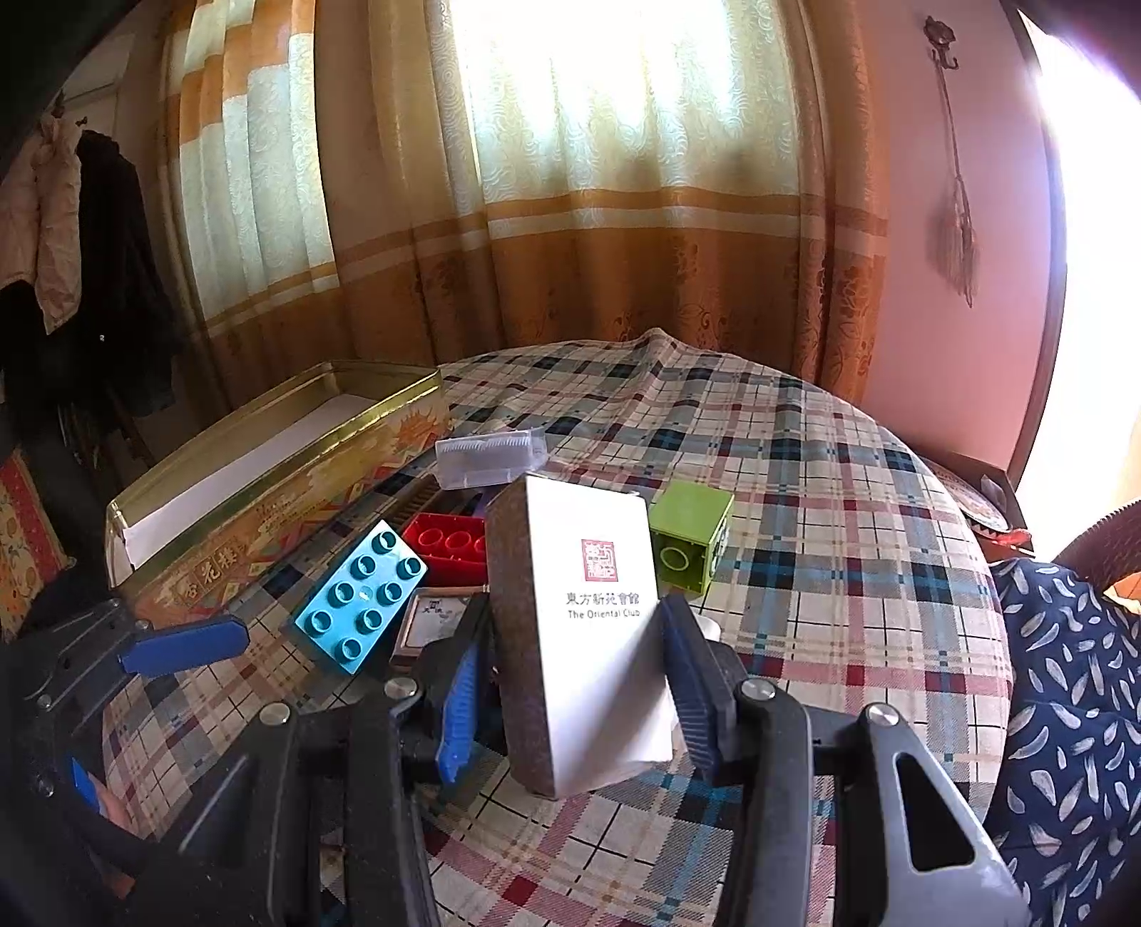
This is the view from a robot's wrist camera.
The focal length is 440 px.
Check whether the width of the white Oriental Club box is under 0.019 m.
no
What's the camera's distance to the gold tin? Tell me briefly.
Maybe 0.213 m.
